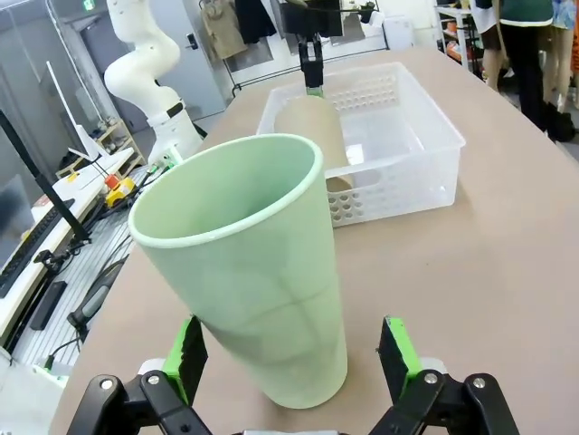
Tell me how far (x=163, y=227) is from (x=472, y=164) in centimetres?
34.7

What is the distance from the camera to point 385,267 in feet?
0.905

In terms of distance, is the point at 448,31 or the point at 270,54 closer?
the point at 448,31

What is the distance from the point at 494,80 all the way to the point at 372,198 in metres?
2.329

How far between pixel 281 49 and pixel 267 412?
4036mm

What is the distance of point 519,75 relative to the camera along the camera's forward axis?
1366mm

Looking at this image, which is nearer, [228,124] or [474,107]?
[474,107]

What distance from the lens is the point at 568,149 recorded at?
148.8 centimetres

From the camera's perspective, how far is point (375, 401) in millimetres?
193

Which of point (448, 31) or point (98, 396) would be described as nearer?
point (98, 396)

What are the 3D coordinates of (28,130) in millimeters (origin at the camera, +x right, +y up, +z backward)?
(-2268, 845, -2120)

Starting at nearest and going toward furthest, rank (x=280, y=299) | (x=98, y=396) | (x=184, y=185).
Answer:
(x=98, y=396) < (x=280, y=299) < (x=184, y=185)

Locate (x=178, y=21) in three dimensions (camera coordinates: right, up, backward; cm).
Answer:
(-125.7, 233.0, -305.6)

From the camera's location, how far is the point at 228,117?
74.9 centimetres

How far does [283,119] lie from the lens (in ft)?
1.239

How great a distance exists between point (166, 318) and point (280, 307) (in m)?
0.241

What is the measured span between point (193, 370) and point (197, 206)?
0.230 ft

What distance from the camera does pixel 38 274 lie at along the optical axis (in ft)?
2.327

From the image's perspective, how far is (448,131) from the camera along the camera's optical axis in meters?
0.280

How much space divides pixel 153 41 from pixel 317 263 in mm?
886

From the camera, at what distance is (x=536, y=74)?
1.304 m

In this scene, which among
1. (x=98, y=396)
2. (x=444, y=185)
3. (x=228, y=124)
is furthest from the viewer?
(x=228, y=124)

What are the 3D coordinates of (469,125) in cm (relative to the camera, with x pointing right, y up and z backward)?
(25.3, 14.5, -40.3)
